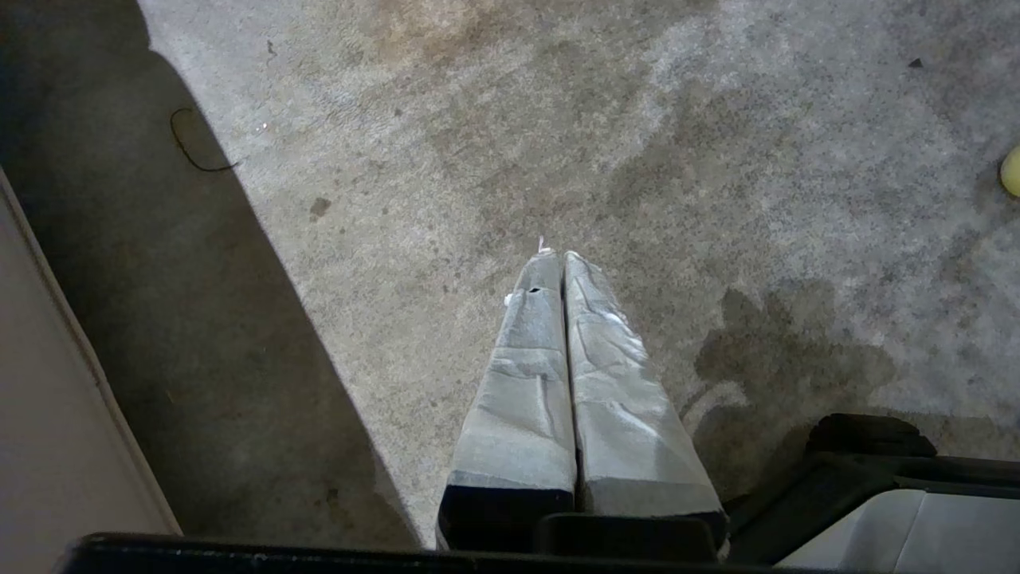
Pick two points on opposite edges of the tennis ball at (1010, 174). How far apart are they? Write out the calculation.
True size: about 4.2 cm
Opposite edges: (1010, 152), (1010, 193)
Size in pixels = 193 - 152 = 41 px
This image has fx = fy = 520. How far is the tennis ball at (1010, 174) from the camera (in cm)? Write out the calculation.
Distance = focal length * true size / size in pixels = 520 * 4.2 / 41 = 53.3 cm
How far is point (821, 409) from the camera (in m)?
0.567
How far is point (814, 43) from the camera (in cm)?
56.8
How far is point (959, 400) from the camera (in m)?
0.562
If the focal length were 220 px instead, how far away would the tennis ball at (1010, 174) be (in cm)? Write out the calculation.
Distance = focal length * true size / size in pixels = 220 * 4.2 / 41 = 22.5 cm
